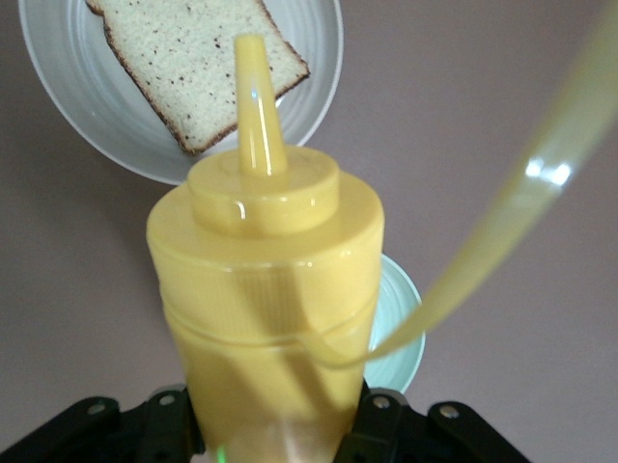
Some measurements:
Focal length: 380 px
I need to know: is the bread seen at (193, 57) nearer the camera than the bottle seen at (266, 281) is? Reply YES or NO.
NO

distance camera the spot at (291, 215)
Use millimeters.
72

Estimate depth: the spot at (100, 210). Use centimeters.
27.9

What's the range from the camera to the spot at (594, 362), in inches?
17.4

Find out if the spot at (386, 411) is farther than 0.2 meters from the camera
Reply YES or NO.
NO

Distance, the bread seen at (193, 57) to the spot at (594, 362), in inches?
21.0

